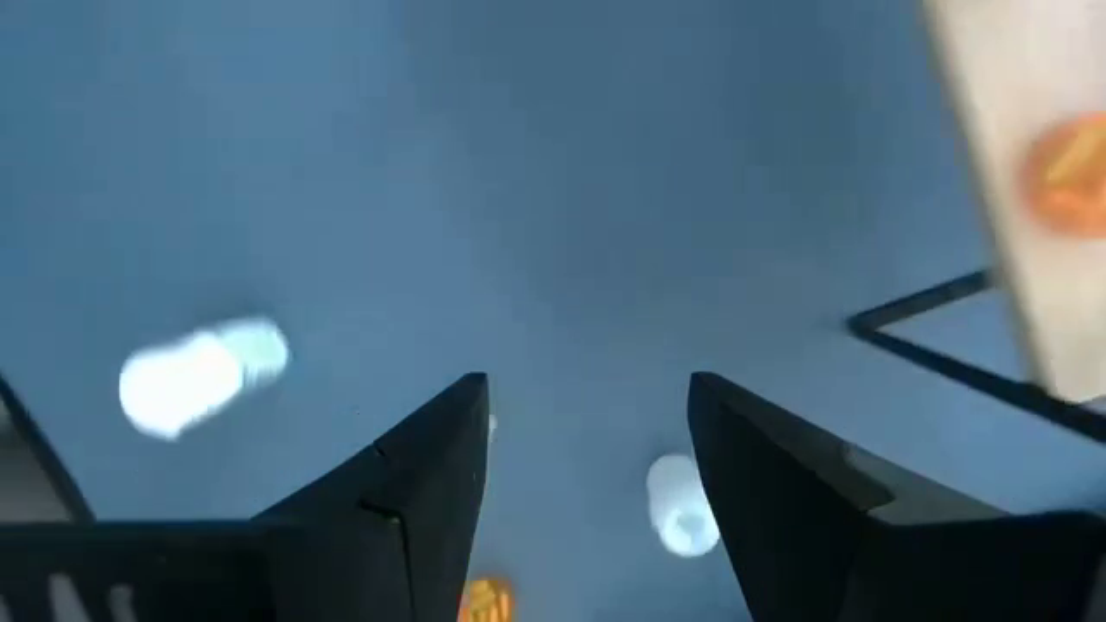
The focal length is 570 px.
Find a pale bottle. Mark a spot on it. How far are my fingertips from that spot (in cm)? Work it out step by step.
Where the fingertips would meet: pixel (606, 403), depth: about 10.9 cm
Pale bottle: pixel (197, 375), depth: about 27.8 cm
Forward = object depth - fingertip depth = 27.8 - 10.9 = 16.9 cm
Right of the fingertips: about -18.6 cm
Down from the fingertips: about 1.6 cm
Total distance = sqrt(forward^2 + right^2 + down^2) = sqrt(16.9^2 + (-18.6)^2 + 1.6^2) = 25.2 cm
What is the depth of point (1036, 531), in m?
0.040
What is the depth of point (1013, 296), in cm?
18.2
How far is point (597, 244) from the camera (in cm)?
32.8
